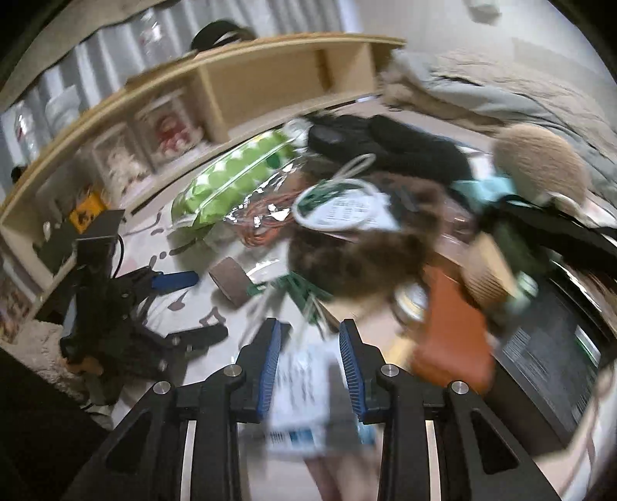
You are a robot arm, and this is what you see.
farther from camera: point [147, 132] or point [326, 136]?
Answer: As for point [147, 132] and point [326, 136], the farther away is point [147, 132].
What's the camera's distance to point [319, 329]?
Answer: Point [319, 329] has a depth from the camera of 18.2 cm.
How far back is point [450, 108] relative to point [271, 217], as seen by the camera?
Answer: The depth gap between point [271, 217] and the farther point [450, 108] is 27.1 cm.
